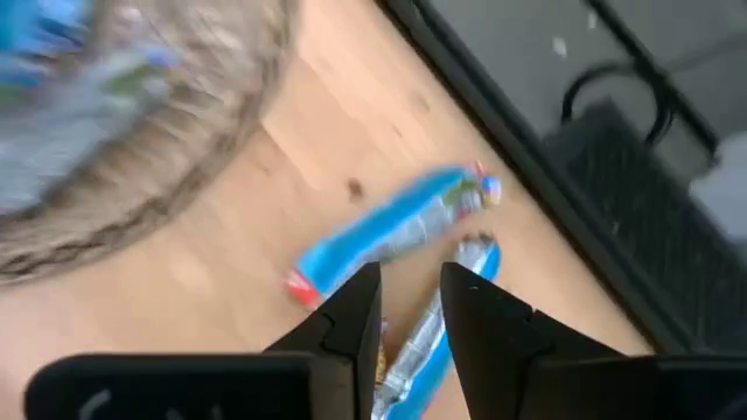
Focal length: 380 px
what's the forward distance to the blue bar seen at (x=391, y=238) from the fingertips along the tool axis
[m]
0.095 m

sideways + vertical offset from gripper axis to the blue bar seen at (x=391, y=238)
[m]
0.002 m left / 0.032 m down

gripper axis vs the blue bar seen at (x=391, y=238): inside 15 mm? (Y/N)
N

